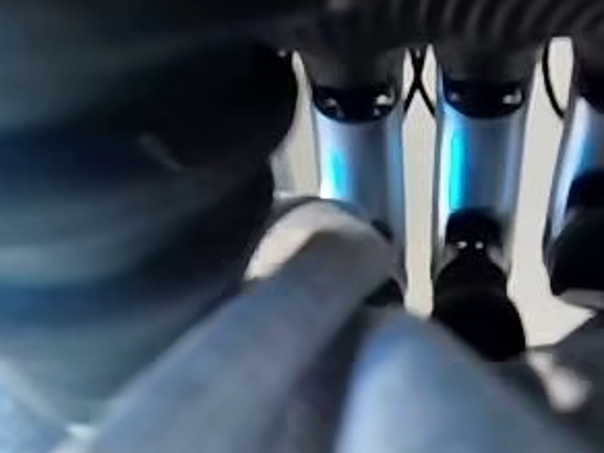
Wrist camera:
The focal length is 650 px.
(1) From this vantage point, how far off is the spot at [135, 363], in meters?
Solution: 0.08
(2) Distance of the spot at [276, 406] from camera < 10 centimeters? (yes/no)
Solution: yes
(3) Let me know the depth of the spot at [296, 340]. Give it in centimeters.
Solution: 8
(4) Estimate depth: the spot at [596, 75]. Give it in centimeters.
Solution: 12
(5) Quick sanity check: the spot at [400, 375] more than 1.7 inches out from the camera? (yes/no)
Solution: yes
